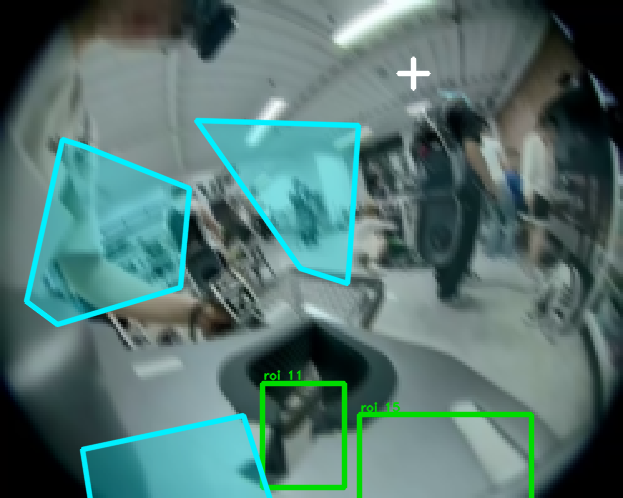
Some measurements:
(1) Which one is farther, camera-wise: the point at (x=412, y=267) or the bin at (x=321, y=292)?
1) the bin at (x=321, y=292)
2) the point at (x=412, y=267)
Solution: 2
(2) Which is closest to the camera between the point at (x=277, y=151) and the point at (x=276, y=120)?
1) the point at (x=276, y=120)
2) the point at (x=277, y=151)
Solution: 1
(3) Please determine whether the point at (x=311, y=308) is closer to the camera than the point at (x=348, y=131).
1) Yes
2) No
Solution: 1
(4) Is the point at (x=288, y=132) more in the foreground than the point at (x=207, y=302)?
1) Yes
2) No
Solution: 2
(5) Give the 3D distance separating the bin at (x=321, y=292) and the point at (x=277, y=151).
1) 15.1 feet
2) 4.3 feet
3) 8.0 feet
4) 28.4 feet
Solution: 1
